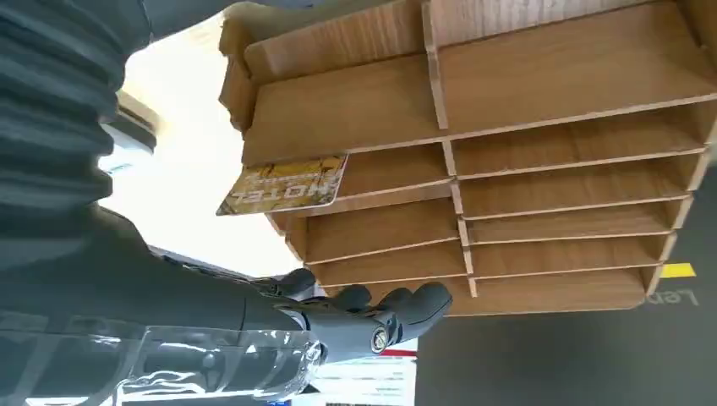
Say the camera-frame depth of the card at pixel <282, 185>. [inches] 6.3
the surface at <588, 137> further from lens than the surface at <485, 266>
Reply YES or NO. NO
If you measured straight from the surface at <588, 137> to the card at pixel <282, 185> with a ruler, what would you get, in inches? 5.4
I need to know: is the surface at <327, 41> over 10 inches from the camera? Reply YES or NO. NO
